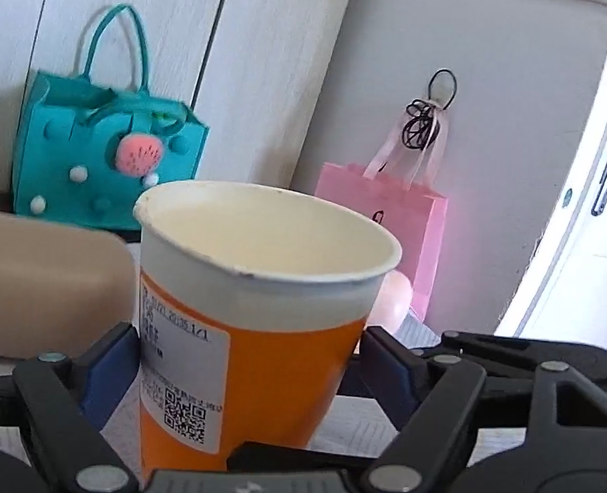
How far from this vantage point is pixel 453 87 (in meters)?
0.932

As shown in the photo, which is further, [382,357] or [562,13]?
[562,13]

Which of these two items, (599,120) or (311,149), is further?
(311,149)

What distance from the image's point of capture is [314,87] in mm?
1166

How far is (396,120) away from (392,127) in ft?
0.061

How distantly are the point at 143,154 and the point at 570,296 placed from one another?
903 millimetres

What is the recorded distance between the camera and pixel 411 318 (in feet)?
1.554

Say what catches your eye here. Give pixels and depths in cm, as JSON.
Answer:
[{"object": "tan plastic cup", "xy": [26, 287], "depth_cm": 20.6}]

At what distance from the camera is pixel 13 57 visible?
67.9 centimetres

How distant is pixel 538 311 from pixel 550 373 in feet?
3.018

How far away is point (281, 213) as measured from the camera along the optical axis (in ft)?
0.562

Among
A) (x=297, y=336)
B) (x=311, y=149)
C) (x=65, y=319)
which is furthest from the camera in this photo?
(x=311, y=149)

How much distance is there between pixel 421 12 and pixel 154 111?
641 mm

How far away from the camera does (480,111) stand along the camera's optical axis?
0.885 m

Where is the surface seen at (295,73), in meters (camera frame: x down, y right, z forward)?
(-0.398, -0.013, 1.105)

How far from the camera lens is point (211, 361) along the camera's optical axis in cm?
12.5

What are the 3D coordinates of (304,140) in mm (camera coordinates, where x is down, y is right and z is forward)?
(-263, 4, 1226)

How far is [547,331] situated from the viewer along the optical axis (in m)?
0.994
